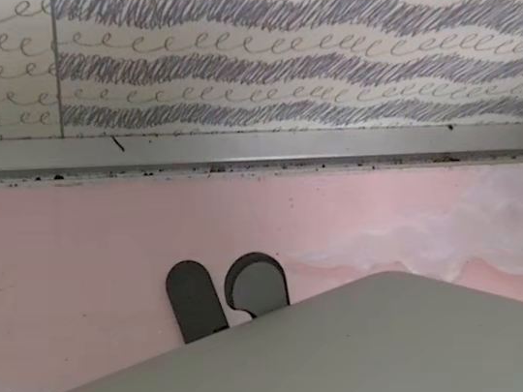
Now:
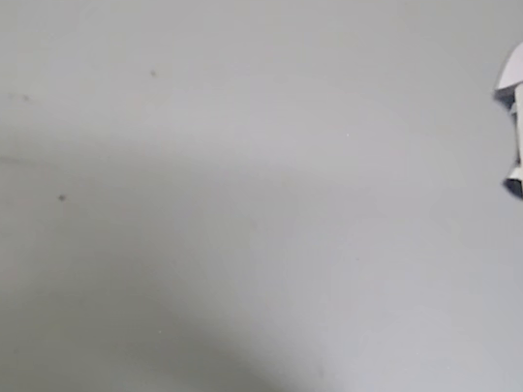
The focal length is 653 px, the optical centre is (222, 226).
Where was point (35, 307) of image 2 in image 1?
out of view
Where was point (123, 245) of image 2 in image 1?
out of view
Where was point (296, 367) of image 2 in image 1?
out of view
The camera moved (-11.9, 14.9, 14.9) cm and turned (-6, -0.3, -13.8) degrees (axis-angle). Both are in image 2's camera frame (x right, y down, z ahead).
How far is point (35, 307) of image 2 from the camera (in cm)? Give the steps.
Match in image 1: out of view, so can't triangulate
Estimated depth ≈ 9.9 cm
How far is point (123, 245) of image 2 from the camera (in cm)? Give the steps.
Match in image 1: out of view, so can't triangulate
Estimated depth ≈ 10.3 cm
